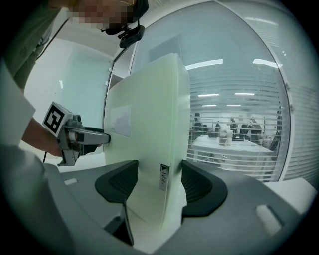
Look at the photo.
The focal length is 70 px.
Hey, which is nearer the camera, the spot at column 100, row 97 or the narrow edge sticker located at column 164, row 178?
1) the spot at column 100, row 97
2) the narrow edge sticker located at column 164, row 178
2
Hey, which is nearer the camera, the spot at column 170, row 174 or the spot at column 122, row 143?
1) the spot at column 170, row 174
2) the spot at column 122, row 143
1
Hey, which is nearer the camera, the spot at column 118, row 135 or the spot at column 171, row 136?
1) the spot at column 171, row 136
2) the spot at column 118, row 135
1
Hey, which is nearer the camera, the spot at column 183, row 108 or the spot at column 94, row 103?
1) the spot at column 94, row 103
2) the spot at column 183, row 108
2
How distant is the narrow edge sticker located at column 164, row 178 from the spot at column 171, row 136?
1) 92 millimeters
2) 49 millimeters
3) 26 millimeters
2
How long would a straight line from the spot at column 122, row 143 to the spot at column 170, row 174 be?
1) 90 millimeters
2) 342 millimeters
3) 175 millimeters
1
